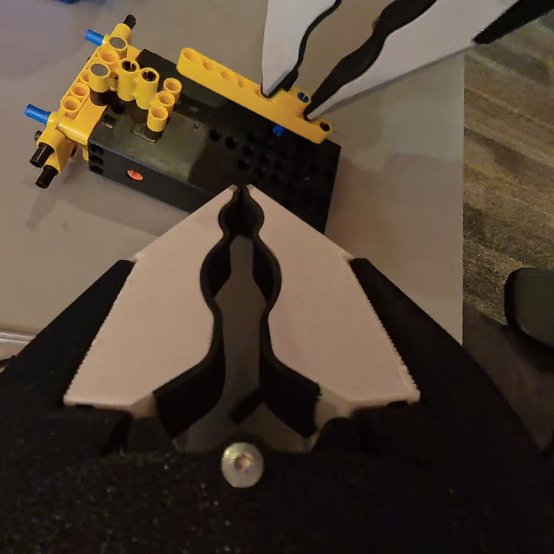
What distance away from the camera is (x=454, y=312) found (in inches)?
8.24

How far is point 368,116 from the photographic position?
231 millimetres

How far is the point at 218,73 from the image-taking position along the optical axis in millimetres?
139

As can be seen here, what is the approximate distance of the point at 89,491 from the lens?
51mm

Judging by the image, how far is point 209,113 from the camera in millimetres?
155

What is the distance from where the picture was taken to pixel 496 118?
1542 millimetres

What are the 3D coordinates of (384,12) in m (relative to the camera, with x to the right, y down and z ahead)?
(0.034, -0.088, 0.115)

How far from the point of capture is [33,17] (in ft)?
0.549

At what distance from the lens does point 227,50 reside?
20.7 centimetres

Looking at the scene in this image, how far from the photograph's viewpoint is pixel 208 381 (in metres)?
0.073

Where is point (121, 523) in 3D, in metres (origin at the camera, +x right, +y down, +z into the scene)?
(-0.020, 0.030, 0.049)
